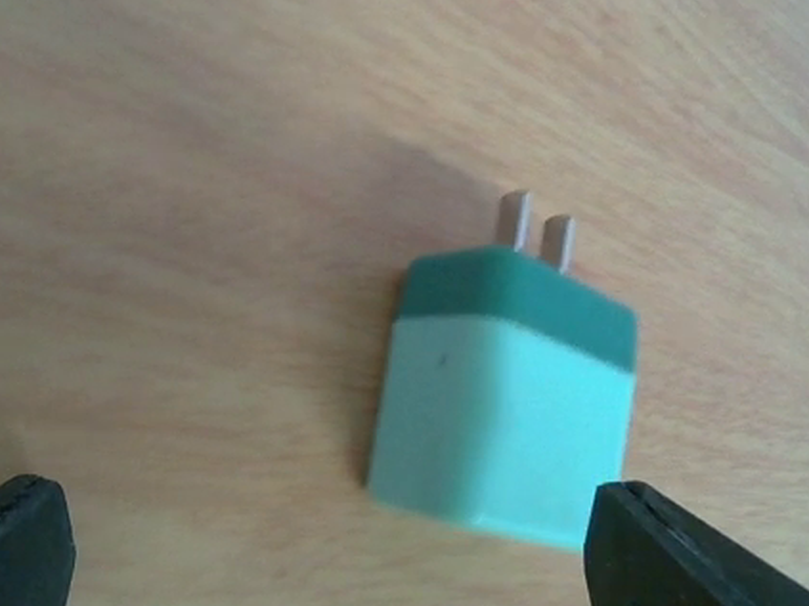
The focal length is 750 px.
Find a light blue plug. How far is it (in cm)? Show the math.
Location: (511, 369)
Edge pixels: (485, 531), (530, 257)
Apparent size = √((530 − 485)² + (531 − 257)²) = 278 px
True size ≈ 4.3 cm
Distance = focal length × true size ÷ apparent size = 750 × 4.3 ÷ 278 = 11.6 cm
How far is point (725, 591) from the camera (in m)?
0.064
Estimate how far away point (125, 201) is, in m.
0.111
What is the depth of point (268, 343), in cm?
12.2
